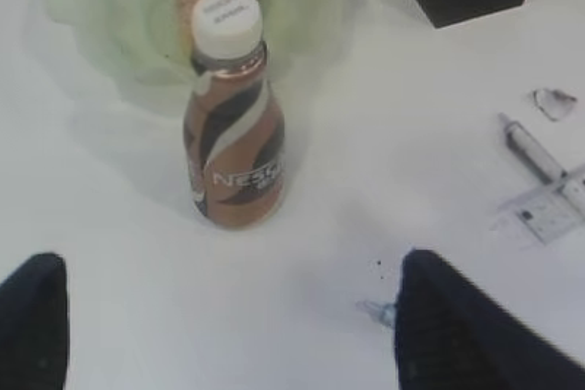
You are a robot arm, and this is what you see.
The Euclidean distance from the gripper fingertips to the bottle is 24 cm.
The pen seen at (x=524, y=145) is located 39 cm from the end effector's fingertips.
